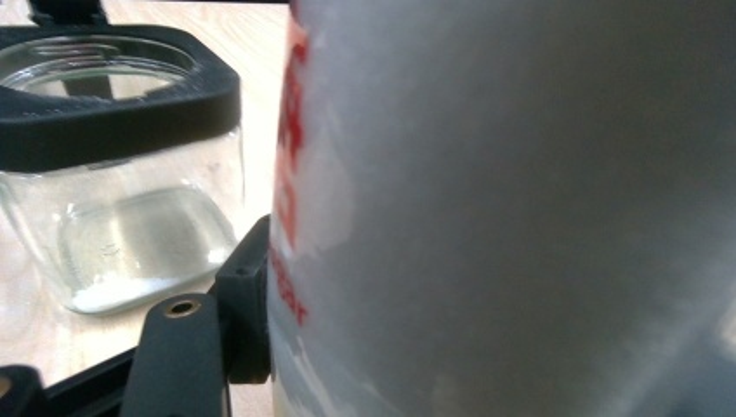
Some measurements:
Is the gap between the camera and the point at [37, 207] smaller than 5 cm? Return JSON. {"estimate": false}
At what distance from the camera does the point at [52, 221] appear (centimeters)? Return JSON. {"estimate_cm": 11.5}
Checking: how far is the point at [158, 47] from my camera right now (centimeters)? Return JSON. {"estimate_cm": 13.8}
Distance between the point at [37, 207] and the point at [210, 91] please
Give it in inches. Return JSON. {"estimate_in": 2.4}
